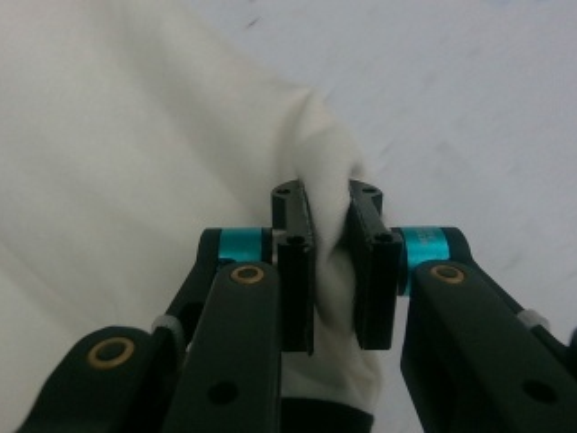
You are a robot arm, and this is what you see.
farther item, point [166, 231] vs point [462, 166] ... Point [462, 166]
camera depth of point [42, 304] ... 11.8 centimeters
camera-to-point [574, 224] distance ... 13.0 centimeters
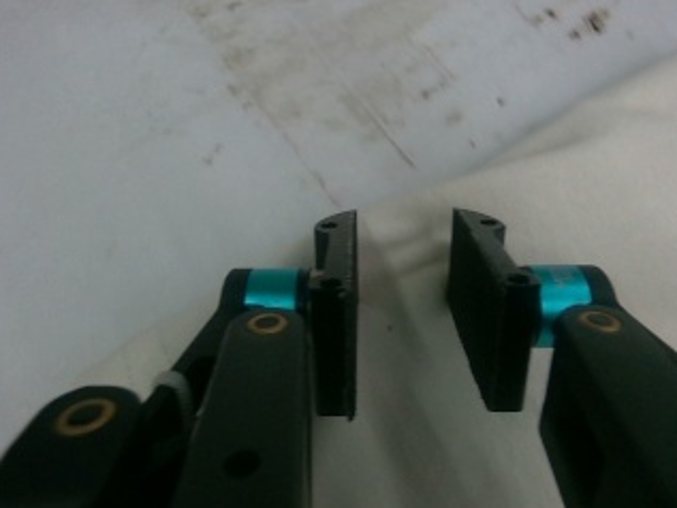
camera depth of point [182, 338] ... 11.3 centimeters
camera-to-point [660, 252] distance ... 11.4 centimeters
